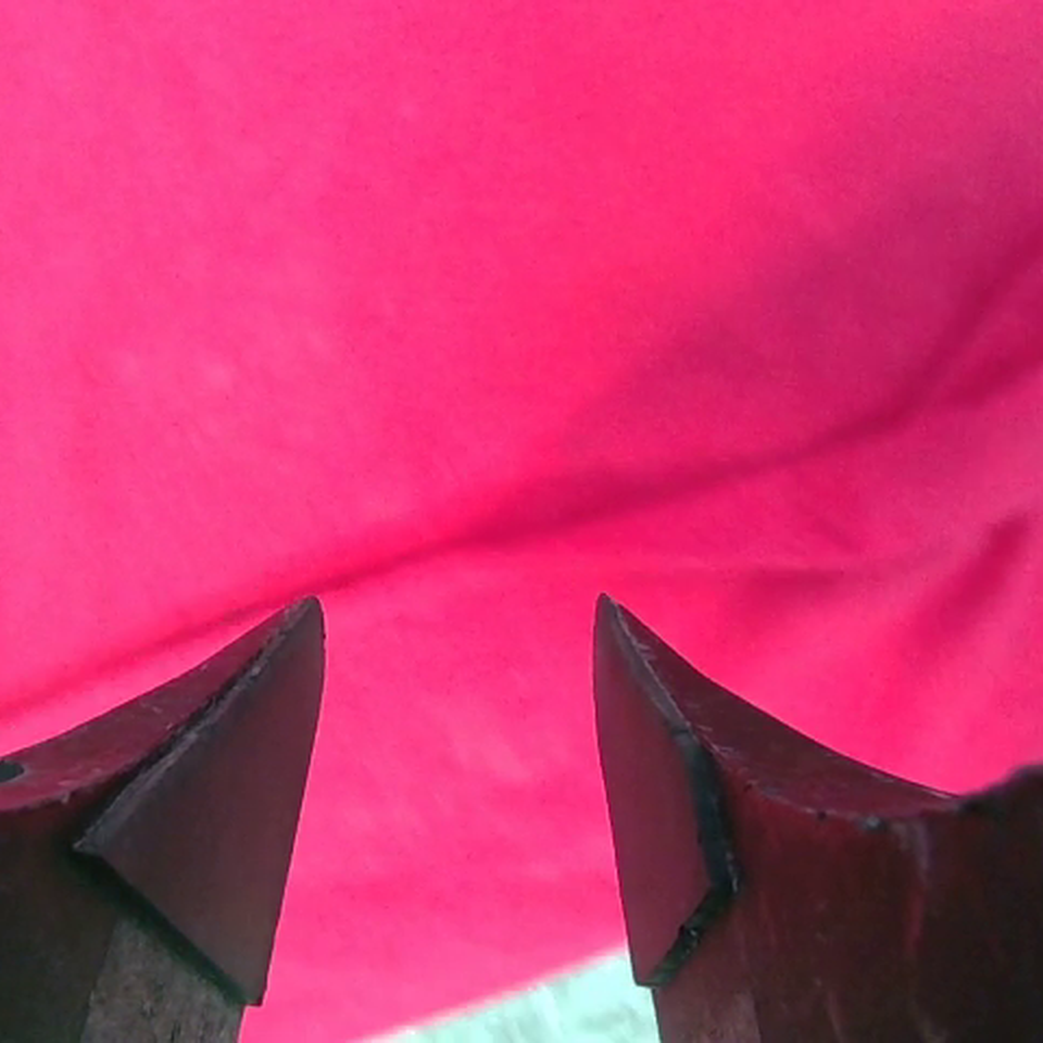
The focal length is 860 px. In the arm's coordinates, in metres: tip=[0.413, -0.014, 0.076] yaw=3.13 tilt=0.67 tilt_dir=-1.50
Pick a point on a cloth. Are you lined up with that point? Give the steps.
Cloth: pixel (455, 320)
Going straight down, the gripper lands at: (482, 539)
Offset right in the image ≈ -0.007 m
Offset up in the image ≈ 0.053 m
Image right, in the arm's axes = (cos(yaw), sin(yaw)) = (cos(3.13), sin(3.13)) = (-1.000, 0.012)
Image up, in the arm's axes = (-sin(yaw), cos(yaw)) = (-0.012, -1.000)
Move = offset right * image right + offset up * image up = -0.007 * (-1.000, 0.012) + 0.053 * (-0.012, -1.000) = (0.006, -0.053) m
New position = tip + move = (0.413, -0.014) + (0.006, -0.053) = (0.419, -0.067) m
Distance to move = sqrt(0.006^2 + (-0.053)^2) = 0.053 m
Lined up (within 0.02 m)? 0.053 >= 0.02, so no
